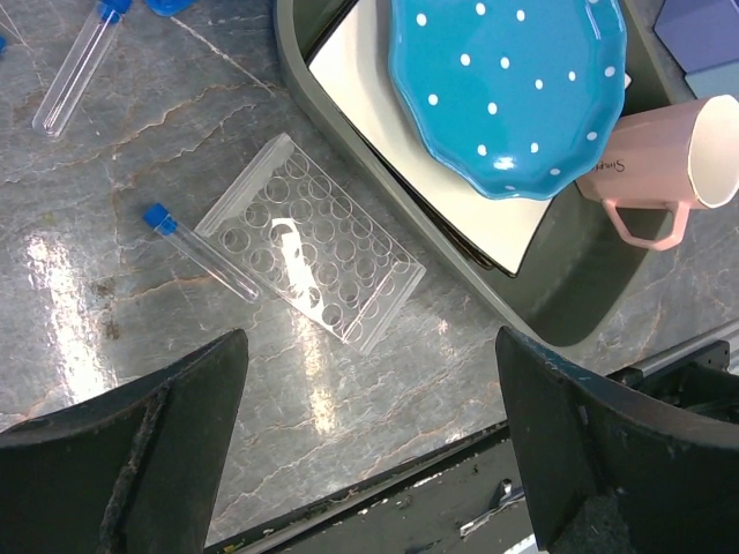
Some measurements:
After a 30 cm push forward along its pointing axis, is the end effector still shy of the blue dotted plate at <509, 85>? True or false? False
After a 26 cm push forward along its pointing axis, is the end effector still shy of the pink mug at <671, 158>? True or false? False
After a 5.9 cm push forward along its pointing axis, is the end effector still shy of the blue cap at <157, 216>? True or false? True
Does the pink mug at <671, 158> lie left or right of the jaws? Right
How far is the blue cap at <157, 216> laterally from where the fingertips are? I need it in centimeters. Left 12.3 cm
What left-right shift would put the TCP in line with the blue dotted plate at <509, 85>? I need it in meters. Right 0.095 m
